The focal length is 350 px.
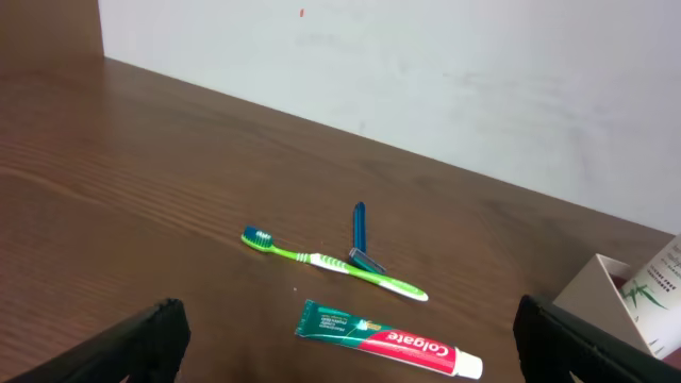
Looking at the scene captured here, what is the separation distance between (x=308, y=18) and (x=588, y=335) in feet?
1.866

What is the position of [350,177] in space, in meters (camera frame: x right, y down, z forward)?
(0.011, -0.022, 0.489)

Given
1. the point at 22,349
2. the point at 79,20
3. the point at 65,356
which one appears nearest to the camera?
the point at 65,356

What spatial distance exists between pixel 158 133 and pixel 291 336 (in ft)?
1.128

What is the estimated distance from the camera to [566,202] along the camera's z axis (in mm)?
601

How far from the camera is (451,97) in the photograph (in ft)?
1.823

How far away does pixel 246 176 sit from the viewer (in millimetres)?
428

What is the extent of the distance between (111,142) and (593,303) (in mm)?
523

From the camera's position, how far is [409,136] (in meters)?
0.602

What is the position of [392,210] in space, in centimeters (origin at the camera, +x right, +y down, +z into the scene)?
(6.3, 2.2, 44.4)

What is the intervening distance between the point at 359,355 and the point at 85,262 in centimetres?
22.9

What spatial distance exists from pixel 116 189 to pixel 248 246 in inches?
6.00

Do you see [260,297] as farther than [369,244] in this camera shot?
No

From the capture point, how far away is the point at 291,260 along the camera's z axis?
0.330 m

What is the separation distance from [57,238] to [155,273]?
0.294ft

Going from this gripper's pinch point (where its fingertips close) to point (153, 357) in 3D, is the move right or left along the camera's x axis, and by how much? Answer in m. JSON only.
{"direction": "left", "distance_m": 0.044}

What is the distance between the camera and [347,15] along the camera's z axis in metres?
0.526

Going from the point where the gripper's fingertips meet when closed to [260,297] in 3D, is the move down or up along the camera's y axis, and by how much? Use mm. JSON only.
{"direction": "down", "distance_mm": 53}

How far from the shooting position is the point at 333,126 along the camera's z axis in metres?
0.619

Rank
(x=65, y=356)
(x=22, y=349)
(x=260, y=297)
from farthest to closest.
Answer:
(x=260, y=297) > (x=22, y=349) > (x=65, y=356)

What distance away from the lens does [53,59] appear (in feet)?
1.820

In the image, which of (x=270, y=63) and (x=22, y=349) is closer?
(x=22, y=349)

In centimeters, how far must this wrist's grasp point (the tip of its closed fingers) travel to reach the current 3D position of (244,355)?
18.1

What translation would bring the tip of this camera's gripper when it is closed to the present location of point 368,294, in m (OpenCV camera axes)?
(0.025, 0.060, 0.223)

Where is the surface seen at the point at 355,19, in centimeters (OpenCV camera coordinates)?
(2.0, -26.5, 52.6)

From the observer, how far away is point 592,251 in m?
0.486

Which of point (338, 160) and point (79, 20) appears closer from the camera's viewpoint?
point (338, 160)
